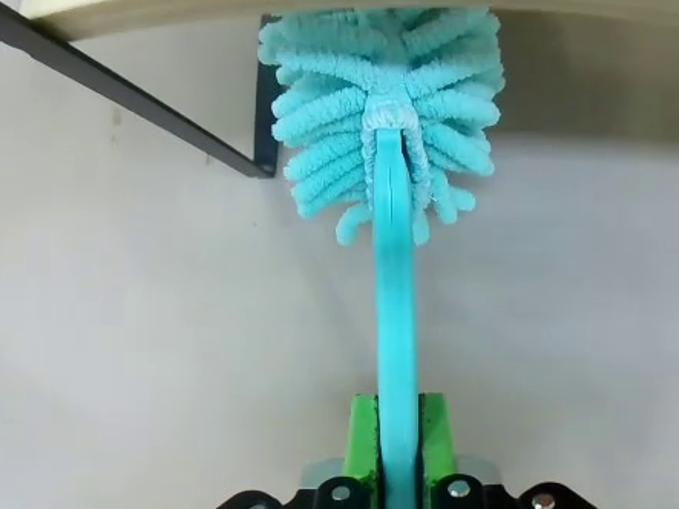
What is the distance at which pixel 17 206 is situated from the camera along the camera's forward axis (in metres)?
0.28

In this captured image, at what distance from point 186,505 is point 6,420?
0.13 metres

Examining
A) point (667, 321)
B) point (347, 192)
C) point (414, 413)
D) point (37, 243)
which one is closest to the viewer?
point (414, 413)

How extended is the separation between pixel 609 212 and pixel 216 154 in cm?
17.0

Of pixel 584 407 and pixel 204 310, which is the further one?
pixel 204 310

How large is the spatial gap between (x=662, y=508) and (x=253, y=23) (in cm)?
31.4

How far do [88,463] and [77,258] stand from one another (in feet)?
0.37

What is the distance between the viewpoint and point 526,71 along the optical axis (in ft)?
0.78

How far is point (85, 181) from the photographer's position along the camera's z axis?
0.904 feet

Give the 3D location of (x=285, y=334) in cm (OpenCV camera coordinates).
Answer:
(-2.5, 3.7, 25.1)

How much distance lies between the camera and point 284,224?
0.25 meters

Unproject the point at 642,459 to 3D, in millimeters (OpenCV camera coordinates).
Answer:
(140, 95, 218)

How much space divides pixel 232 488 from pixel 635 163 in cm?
24.7

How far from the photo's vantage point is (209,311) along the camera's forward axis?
25.9cm

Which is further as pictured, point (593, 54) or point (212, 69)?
point (212, 69)

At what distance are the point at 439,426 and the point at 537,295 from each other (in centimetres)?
12.6

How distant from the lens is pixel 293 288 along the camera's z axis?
0.826ft

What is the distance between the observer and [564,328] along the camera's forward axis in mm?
228

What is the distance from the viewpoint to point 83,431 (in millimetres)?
270

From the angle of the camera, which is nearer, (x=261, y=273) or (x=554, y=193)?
(x=554, y=193)

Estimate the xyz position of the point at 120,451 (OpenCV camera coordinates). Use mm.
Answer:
(-117, 103, 265)

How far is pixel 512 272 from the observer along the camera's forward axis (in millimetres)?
234

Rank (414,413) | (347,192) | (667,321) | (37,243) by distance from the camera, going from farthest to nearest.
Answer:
(37,243) → (667,321) → (347,192) → (414,413)
